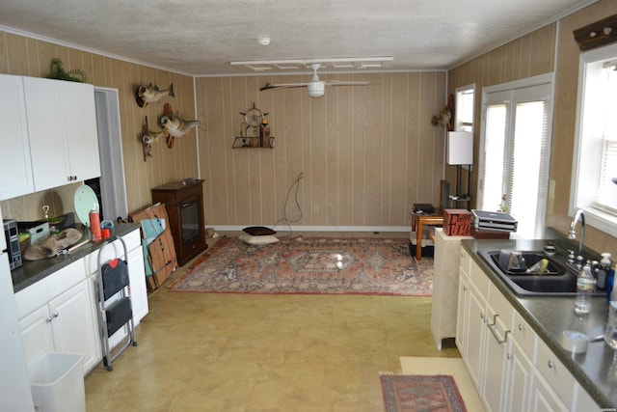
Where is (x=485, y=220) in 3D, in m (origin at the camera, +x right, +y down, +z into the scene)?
(1.25, 0.10, 3.27)

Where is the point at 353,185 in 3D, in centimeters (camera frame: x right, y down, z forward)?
(68, -31, 700)

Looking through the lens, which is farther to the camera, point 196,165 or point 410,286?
point 196,165

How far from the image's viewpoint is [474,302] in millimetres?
2889

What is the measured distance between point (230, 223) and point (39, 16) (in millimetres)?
4617

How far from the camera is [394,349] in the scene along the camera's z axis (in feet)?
11.5

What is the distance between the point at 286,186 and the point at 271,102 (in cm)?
128

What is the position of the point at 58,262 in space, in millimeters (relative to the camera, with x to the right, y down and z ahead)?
(-1568, 357, 2900)

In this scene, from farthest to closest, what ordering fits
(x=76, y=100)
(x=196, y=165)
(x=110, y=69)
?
(x=196, y=165) → (x=110, y=69) → (x=76, y=100)

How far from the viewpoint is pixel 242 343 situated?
3680mm

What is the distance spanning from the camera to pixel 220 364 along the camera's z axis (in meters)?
3.37

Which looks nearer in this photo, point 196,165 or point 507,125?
point 507,125

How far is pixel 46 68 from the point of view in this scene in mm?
3709

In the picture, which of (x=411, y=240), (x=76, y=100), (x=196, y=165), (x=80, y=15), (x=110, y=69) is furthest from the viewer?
(x=196, y=165)

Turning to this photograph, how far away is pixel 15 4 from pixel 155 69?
122 inches

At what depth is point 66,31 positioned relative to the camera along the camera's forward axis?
3.46 meters

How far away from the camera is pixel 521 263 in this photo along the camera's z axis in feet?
9.43

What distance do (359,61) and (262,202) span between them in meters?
2.97

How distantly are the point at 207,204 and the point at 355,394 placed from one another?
4894 mm

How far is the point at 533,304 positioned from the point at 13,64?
12.1 feet

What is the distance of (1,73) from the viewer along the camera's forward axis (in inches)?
119

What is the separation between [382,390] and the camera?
3.00 meters

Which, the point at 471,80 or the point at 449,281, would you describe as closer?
the point at 449,281
